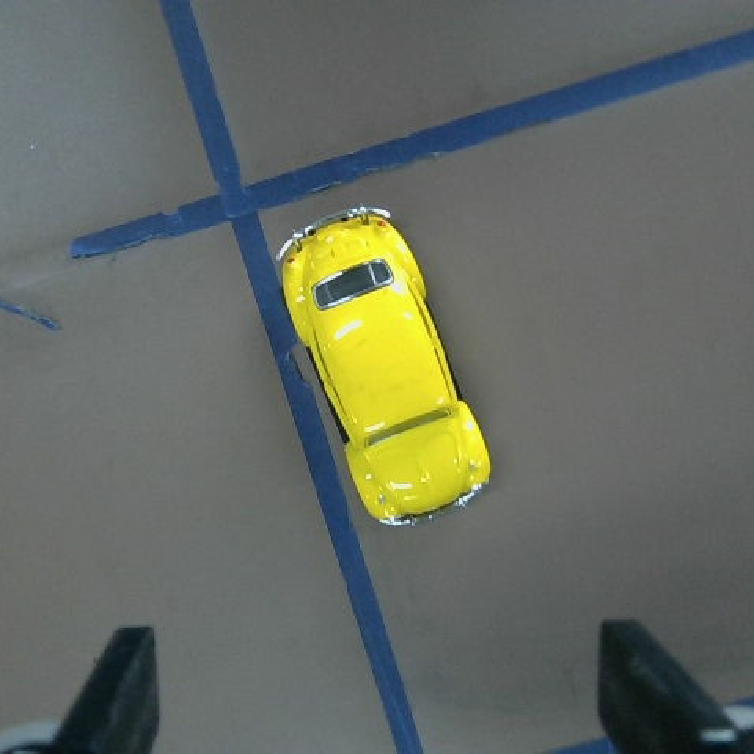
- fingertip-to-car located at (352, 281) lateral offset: left 0.1 centimeters
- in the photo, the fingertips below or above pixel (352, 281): below
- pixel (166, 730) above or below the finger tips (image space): below
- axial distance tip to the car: 8.7 centimeters
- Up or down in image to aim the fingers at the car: up
